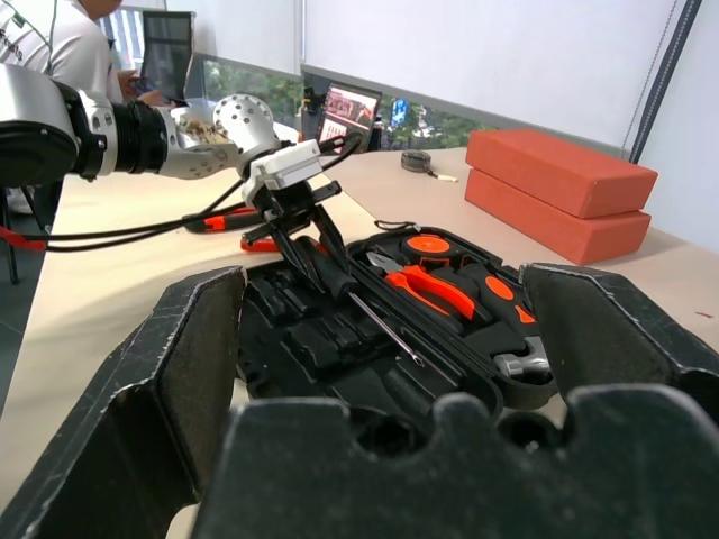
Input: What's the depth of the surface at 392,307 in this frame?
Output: about 0.370 m
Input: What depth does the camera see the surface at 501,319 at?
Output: about 0.378 m
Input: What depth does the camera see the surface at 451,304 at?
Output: about 0.396 m
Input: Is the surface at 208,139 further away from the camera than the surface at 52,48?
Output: no
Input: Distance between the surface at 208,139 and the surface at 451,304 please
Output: about 0.258 m
